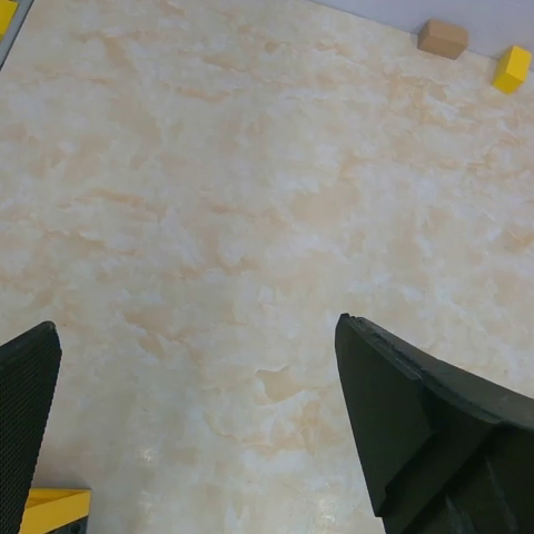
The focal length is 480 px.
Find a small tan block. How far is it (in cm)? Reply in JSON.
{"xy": [443, 38], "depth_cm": 56.4}
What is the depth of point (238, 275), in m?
0.44
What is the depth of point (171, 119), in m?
0.49
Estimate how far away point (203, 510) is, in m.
0.37
